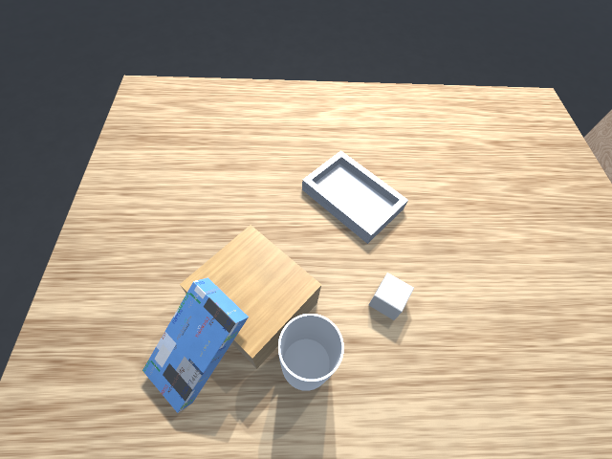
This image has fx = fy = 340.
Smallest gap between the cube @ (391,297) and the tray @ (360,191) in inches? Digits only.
2.2

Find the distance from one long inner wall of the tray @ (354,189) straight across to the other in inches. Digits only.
2.5

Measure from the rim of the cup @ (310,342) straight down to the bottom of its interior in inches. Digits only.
3.2

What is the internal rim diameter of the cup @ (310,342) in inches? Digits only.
2.1

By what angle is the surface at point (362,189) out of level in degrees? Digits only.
0

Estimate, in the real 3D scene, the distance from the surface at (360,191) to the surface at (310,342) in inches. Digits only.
8.9

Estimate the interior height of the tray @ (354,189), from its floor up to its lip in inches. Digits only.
0.6

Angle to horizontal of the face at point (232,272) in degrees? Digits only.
0

